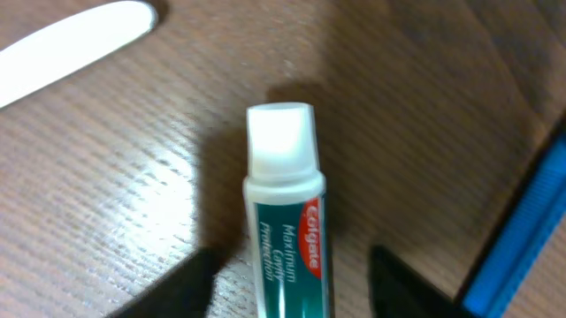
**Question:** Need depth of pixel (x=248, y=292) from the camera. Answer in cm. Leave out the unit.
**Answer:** 10

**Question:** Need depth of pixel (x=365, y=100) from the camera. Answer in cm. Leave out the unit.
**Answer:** 9

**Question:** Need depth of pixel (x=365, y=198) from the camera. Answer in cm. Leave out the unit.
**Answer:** 10

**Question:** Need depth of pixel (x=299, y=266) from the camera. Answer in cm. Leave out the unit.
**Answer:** 8

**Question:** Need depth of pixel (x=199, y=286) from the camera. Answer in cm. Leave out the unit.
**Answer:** 8

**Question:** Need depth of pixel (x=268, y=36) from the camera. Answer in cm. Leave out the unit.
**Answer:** 8

